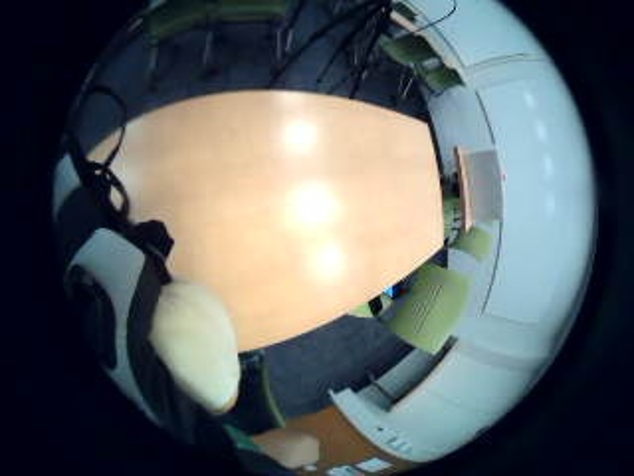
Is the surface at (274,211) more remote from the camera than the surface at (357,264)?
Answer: No.
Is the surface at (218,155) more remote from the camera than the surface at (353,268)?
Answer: No.
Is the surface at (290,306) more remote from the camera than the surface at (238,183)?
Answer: Yes.
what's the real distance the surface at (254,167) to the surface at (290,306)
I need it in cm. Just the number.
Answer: 23.9
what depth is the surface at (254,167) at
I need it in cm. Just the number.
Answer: 20.2
